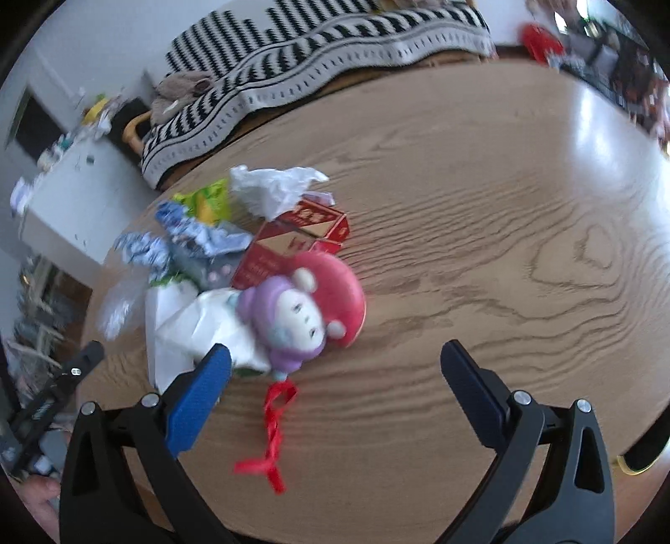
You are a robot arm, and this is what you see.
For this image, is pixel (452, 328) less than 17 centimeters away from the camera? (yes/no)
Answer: yes
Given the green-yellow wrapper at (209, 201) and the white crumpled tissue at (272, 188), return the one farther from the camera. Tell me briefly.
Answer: The green-yellow wrapper sits farther back.
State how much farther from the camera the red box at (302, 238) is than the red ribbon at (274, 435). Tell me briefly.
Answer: It's 4.6 centimeters deeper.
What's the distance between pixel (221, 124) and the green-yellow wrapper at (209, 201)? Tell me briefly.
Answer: 83.5 centimeters
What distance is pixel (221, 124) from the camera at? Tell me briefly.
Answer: 81.3 centimeters.
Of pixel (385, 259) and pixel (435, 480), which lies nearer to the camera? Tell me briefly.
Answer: Looks like pixel (435, 480).
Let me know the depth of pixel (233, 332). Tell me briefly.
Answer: Approximately 13.9 centimeters.
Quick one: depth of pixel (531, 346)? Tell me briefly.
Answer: It's about 10.9 centimeters away.
